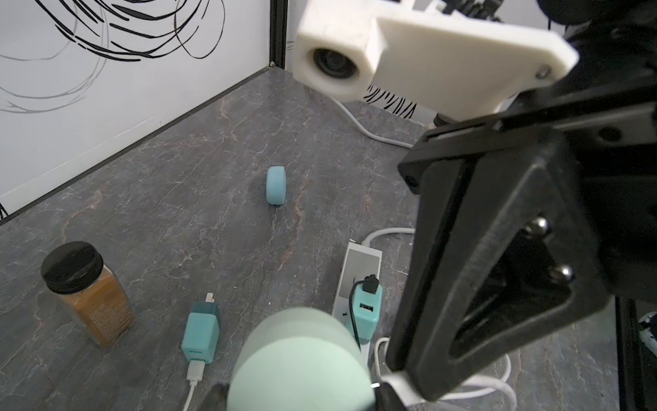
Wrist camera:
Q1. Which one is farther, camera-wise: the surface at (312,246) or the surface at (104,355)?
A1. It would be the surface at (312,246).

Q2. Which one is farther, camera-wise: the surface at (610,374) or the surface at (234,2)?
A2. It would be the surface at (234,2).

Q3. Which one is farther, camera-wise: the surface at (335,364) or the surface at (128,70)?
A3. It would be the surface at (128,70).

